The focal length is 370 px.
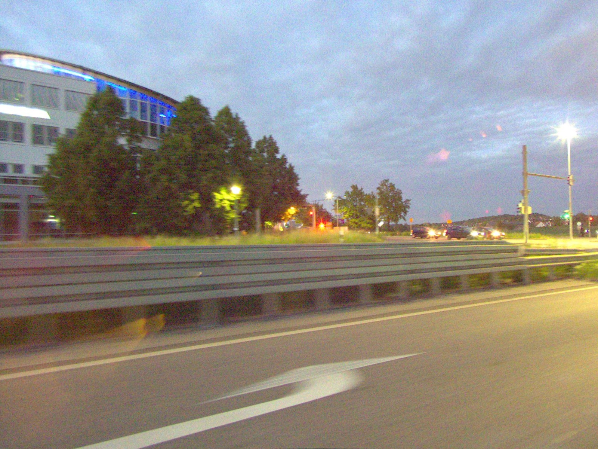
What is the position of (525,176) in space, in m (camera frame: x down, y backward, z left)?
(-3.93, -30.00, -19.18)

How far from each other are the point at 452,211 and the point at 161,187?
2075 inches

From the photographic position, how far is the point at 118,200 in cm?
2808

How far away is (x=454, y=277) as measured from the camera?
8.82m

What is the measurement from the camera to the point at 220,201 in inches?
1095

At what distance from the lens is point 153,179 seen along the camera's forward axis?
89.5 ft

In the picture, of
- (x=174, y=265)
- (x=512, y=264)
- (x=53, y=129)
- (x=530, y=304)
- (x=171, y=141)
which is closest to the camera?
(x=174, y=265)

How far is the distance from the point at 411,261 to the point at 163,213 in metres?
23.8

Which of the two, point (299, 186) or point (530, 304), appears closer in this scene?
point (530, 304)

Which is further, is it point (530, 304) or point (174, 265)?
point (530, 304)

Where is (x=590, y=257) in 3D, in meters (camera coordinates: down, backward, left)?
(0.96, -10.73, -8.96)

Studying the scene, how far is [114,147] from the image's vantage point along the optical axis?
28266mm

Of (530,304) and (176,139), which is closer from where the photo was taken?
(530,304)

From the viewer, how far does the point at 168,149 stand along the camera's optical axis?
2792 centimetres

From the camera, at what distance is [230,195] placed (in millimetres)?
28502

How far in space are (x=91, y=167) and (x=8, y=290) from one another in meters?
26.7

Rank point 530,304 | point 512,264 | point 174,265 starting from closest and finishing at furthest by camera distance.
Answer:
point 174,265 → point 530,304 → point 512,264

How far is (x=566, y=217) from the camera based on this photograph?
38.6 meters

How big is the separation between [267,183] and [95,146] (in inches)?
520

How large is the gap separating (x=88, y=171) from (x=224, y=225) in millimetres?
10044

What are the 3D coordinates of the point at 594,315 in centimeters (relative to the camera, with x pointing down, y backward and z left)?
(151, -604, -511)

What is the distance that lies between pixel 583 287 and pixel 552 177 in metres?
28.5

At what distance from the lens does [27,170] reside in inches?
1414
